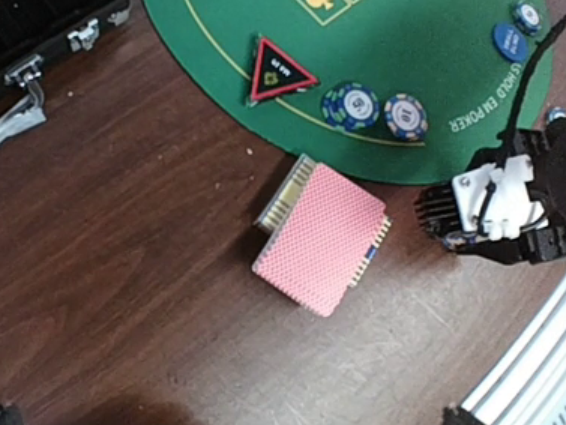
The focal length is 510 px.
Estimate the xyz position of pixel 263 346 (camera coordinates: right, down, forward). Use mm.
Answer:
(-14, 102, 377)

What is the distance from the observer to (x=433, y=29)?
0.478m

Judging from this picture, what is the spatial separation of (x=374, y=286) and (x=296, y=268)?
0.087 m

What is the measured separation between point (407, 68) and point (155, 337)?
1.076 ft

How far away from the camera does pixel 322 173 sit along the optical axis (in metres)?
0.377

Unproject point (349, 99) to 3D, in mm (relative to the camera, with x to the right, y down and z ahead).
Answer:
(57, -95, 422)

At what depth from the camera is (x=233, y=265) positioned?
38.3 cm

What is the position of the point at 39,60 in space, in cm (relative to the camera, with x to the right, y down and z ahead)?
(-17.9, -11.2, 33.2)

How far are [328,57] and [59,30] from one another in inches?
9.12

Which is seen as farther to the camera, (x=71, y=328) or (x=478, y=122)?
(x=478, y=122)

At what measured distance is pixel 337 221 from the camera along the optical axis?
14.68 inches

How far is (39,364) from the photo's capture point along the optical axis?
329 mm

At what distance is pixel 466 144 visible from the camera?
46.0 centimetres

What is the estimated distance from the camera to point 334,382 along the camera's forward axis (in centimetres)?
38.7

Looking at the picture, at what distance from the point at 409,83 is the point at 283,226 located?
0.199 metres

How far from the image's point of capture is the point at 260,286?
385 mm

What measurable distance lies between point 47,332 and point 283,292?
181mm

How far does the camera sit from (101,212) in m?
0.362

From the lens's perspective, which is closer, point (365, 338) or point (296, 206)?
point (296, 206)

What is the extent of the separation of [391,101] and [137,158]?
222 mm

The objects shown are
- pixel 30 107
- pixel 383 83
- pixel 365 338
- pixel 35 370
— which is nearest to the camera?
pixel 35 370

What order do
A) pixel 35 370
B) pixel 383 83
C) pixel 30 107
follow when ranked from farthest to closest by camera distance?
pixel 383 83
pixel 30 107
pixel 35 370

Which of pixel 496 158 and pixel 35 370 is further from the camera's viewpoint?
pixel 496 158
